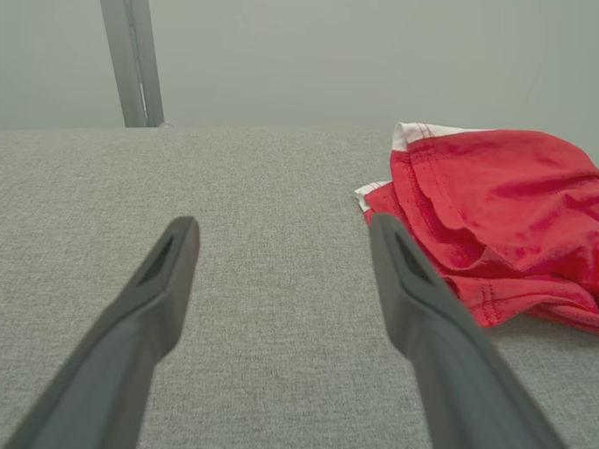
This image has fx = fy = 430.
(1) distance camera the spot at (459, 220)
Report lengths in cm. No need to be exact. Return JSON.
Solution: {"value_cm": 27}
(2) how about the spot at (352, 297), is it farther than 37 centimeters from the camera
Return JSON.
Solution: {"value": false}
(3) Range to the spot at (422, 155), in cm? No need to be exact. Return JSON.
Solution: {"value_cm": 33}
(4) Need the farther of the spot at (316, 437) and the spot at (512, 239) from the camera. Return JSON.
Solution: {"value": "spot at (512, 239)"}
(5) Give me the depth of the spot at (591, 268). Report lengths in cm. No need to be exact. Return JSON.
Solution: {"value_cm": 25}
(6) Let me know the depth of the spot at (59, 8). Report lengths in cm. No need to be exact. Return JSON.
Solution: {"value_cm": 62}
